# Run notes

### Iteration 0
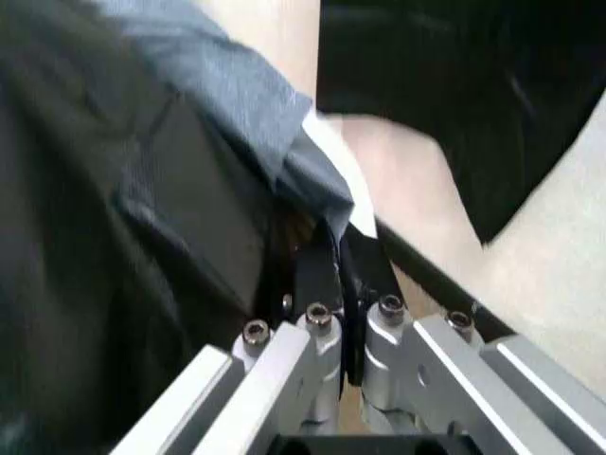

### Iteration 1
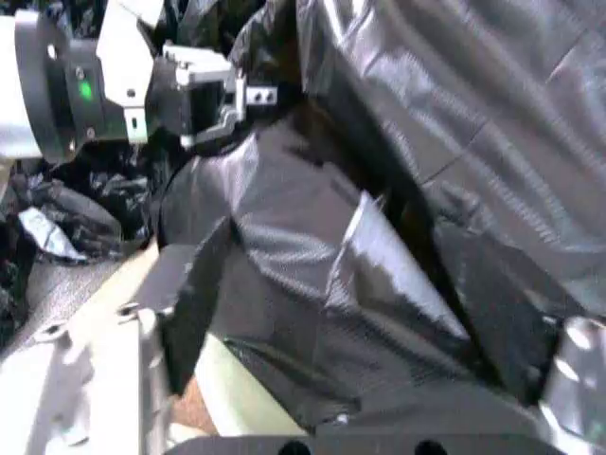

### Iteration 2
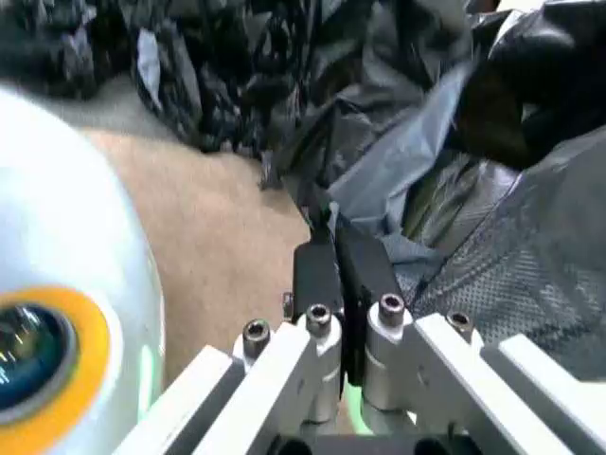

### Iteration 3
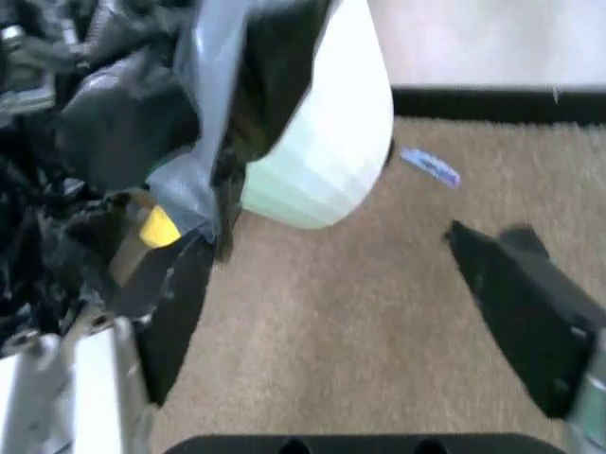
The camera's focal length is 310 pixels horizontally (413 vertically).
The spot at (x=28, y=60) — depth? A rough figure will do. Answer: Approximately 9in
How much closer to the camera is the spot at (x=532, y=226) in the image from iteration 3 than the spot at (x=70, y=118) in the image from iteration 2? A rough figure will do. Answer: 11in
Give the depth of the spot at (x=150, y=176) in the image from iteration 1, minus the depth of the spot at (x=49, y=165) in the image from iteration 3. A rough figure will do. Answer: 6in
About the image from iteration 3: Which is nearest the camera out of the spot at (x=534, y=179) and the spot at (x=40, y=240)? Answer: The spot at (x=534, y=179)
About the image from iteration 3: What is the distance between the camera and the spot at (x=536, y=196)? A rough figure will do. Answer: Approximately 18in
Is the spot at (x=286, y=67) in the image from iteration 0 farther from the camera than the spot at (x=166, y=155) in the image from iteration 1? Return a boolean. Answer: False
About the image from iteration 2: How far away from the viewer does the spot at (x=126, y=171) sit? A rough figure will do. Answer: Approximately 25in
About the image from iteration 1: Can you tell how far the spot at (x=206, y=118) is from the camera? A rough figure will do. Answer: Approximately 11in
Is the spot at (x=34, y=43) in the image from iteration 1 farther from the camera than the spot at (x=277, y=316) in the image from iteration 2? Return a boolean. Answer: False
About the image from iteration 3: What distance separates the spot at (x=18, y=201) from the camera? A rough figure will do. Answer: Approximately 24in
